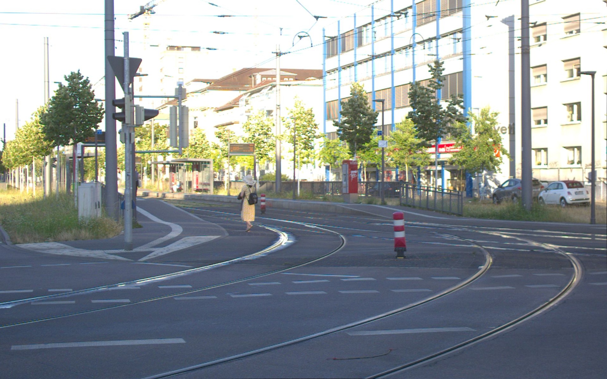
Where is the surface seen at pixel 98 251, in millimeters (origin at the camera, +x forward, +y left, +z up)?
(21791, 4078, -1318)

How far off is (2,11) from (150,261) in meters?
9.63

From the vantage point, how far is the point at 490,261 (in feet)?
60.5

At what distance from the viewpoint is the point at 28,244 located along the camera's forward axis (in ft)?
82.1

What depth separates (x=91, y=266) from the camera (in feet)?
60.5

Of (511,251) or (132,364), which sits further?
(511,251)

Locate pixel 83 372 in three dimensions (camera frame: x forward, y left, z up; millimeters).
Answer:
(8539, 1717, -1465)

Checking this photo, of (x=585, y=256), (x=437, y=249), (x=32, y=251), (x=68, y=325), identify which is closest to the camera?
(x=68, y=325)

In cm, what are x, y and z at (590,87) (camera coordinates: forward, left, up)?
(6719, -1794, 606)

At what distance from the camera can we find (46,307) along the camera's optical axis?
1280cm

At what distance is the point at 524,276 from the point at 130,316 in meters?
6.55

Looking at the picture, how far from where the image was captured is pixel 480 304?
497 inches

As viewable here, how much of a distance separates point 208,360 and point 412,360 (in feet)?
5.56

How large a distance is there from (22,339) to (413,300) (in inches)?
193

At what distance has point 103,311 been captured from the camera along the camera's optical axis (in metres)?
12.5

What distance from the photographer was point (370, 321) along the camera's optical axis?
1137 cm

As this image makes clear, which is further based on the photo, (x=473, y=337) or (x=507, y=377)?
(x=473, y=337)

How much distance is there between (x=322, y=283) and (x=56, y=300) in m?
3.73

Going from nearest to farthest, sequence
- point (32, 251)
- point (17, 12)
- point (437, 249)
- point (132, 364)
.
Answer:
point (132, 364) → point (437, 249) → point (32, 251) → point (17, 12)

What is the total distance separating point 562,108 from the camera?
70606 mm

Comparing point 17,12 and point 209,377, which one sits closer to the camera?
point 209,377

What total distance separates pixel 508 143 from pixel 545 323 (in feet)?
204

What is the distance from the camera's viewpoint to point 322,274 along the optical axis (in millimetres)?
16341
